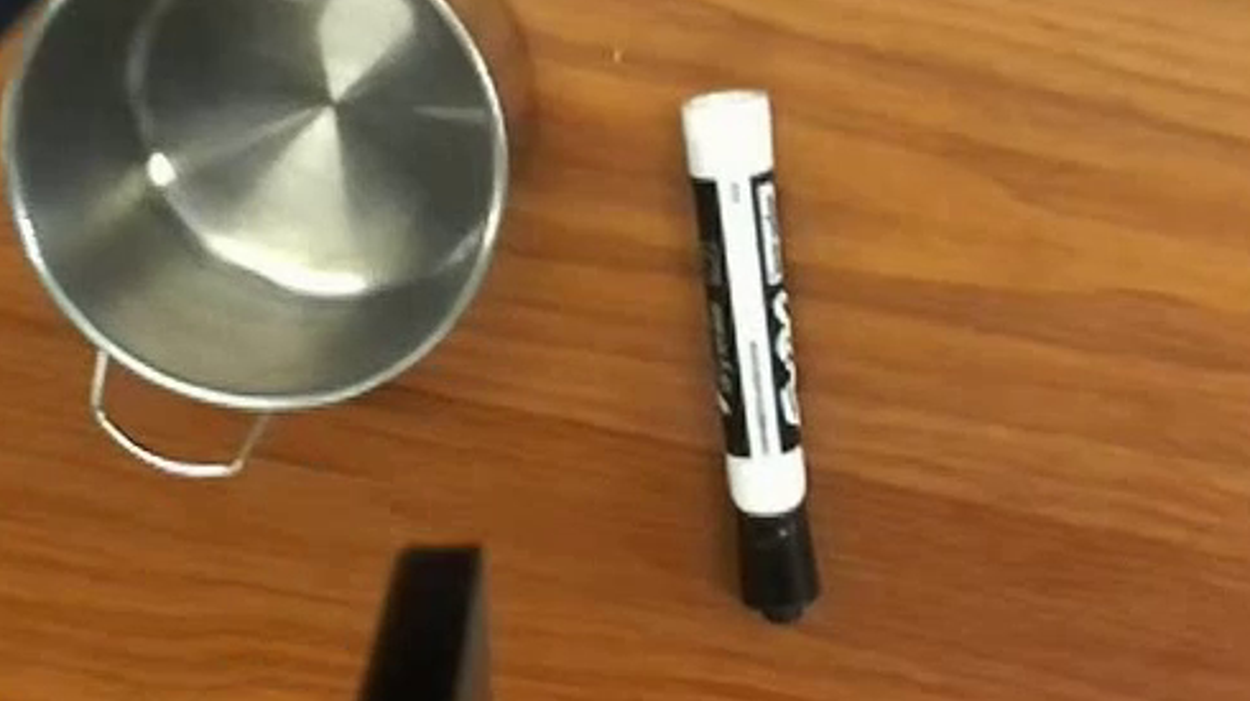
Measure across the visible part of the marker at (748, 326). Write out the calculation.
Real size: about 12.4 cm
Endpoints: (723, 91), (780, 621)
Apparent size = sqrt((780 - 723)^2 + (621 - 91)^2) = 533 px
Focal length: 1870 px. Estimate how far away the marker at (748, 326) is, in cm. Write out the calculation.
Depth = focal length * real size / apparent size = 1870 * 12.4 / 533 = 43.5 cm
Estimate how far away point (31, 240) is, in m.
0.364
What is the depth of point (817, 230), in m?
0.426
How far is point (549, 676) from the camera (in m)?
0.463
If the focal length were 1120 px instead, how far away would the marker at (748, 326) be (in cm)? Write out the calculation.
Depth = focal length * real size / apparent size = 1120 * 12.4 / 533 = 26.1 cm
